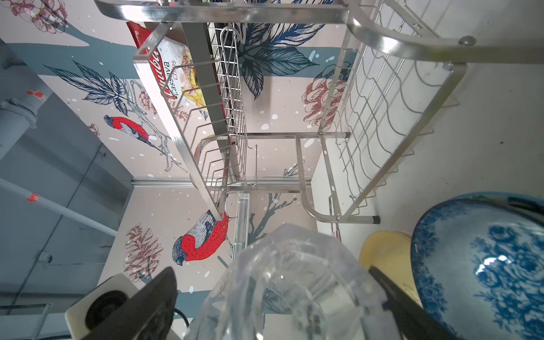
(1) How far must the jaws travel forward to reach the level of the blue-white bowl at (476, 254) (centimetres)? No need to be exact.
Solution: 4 centimetres
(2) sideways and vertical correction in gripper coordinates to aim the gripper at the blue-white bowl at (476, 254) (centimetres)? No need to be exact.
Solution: right by 17 centimetres, then down by 4 centimetres
